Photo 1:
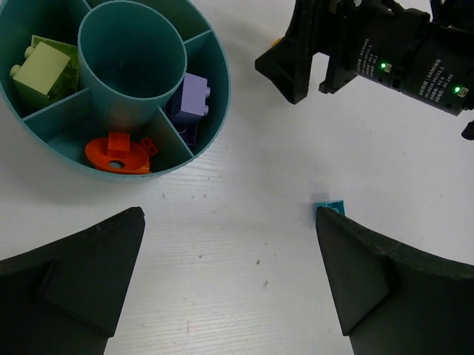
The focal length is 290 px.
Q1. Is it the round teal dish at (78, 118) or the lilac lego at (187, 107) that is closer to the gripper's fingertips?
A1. The lilac lego.

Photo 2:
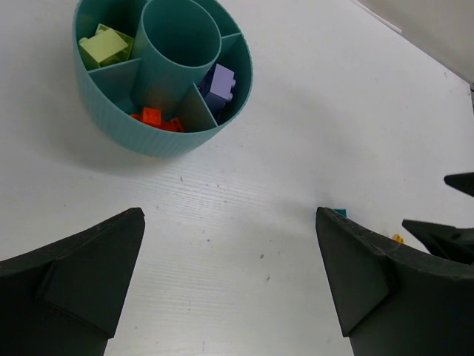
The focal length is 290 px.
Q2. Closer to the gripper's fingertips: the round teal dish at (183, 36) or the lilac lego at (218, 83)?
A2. The lilac lego.

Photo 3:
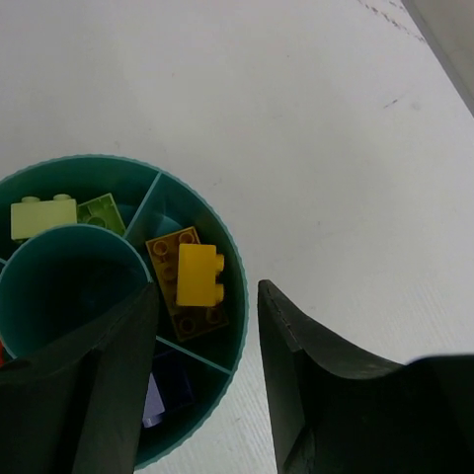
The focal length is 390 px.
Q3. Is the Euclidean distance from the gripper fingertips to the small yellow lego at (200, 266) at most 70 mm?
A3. Yep.

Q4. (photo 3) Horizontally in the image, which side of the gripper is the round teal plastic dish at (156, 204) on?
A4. Left.

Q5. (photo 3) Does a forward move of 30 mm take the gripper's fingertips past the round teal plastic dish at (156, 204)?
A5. Nope.

